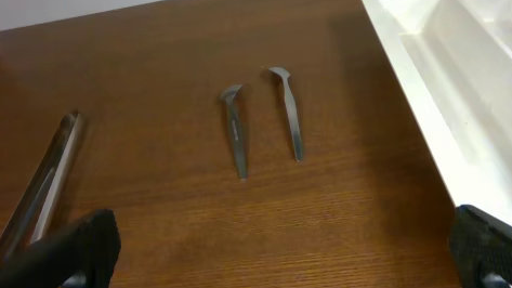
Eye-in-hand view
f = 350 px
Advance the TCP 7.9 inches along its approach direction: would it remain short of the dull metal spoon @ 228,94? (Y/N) Y.
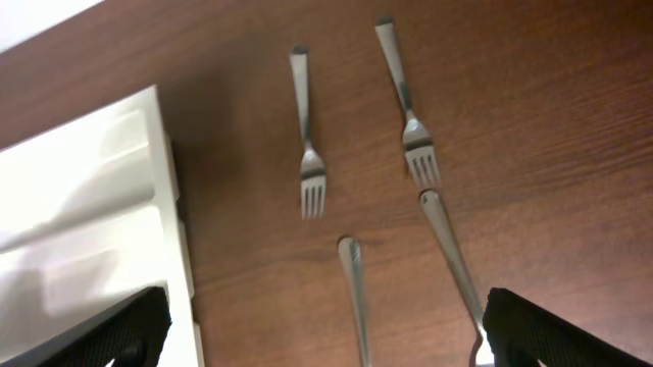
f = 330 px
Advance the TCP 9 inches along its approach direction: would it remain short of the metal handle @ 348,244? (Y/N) N.
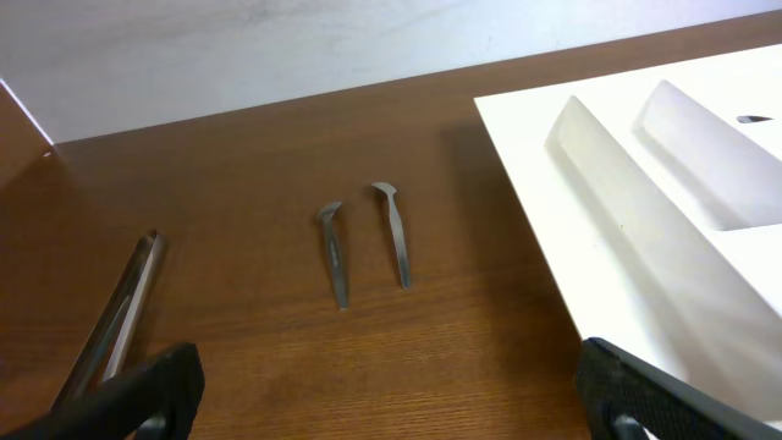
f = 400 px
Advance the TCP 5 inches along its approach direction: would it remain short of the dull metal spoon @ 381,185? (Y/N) Y.
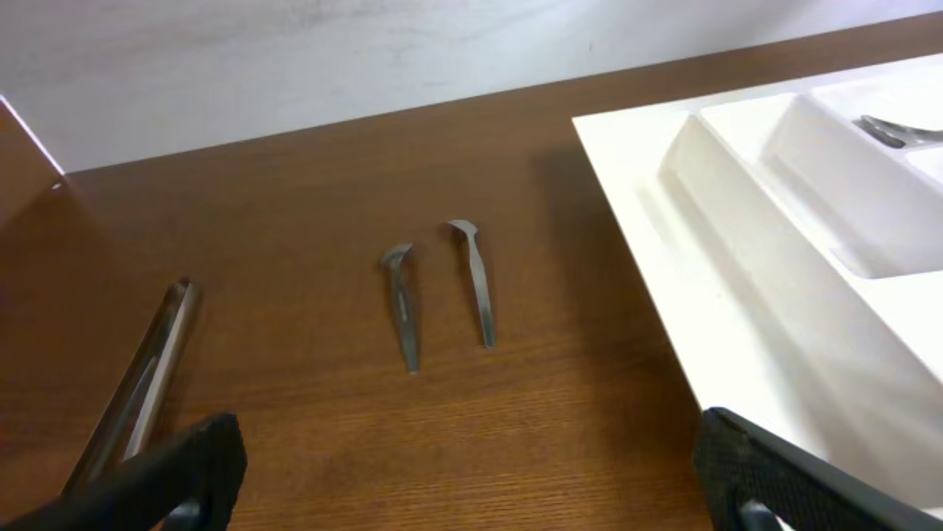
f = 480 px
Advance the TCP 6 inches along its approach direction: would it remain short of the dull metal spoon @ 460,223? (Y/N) Y.
